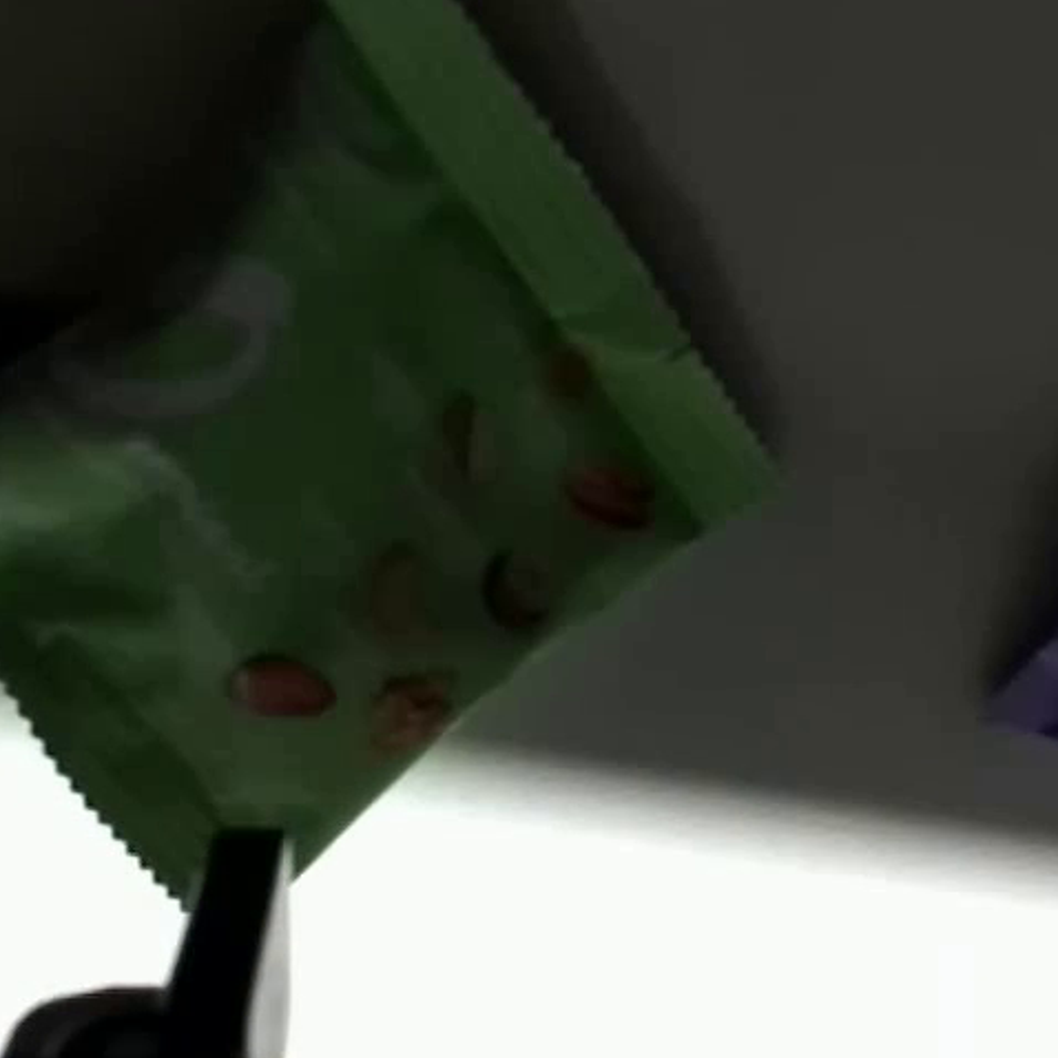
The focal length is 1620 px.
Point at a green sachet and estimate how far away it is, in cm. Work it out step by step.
Position in the image: (264, 519)
Opposite edges: (3, 680), (595, 198)
Apparent size = √((595 - 3)² + (680 - 198)²) = 763 px
Real size ≈ 9.7 cm
Depth = focal length · real size / apparent size = 1620 · 9.7 / 763 = 20.6 cm
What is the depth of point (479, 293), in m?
0.20
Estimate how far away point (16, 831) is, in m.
0.24
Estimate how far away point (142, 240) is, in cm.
20.5
